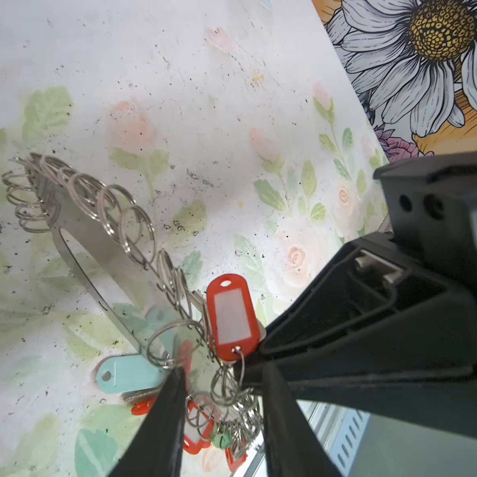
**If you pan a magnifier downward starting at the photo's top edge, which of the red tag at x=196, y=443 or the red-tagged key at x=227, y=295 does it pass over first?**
the red-tagged key

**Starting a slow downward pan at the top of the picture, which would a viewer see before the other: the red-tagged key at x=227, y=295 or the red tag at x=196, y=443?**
the red-tagged key

